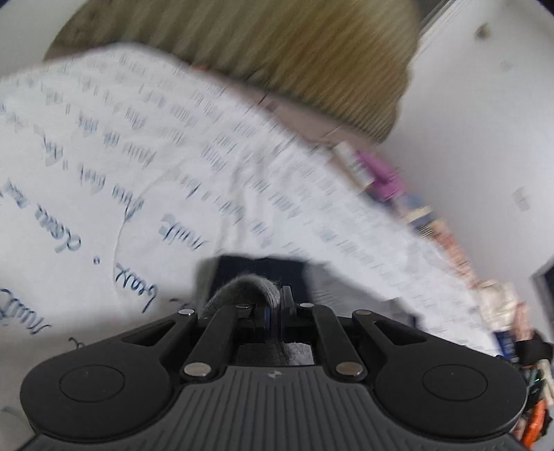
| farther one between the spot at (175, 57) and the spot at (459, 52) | the spot at (459, 52) |
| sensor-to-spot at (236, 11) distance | 51.4 cm |
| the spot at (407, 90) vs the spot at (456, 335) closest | the spot at (456, 335) |
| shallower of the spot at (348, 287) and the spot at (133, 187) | the spot at (133, 187) |
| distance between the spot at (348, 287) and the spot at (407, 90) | 163.7 cm |
